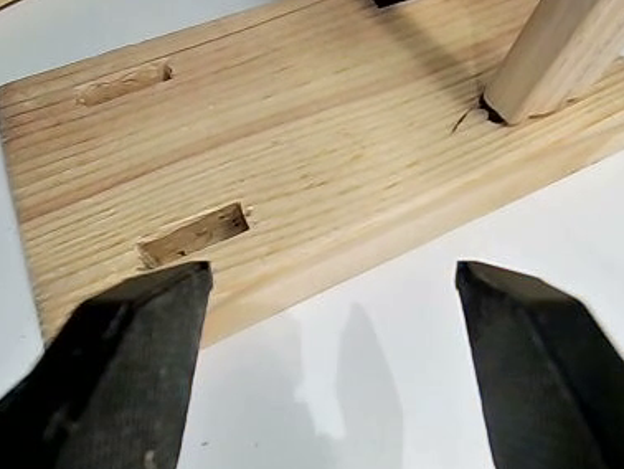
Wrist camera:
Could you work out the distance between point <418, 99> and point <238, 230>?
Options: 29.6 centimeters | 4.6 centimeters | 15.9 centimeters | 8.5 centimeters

8.5 centimeters

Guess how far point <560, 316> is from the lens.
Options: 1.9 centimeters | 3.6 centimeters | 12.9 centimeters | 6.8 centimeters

6.8 centimeters

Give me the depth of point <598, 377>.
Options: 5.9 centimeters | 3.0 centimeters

5.9 centimeters

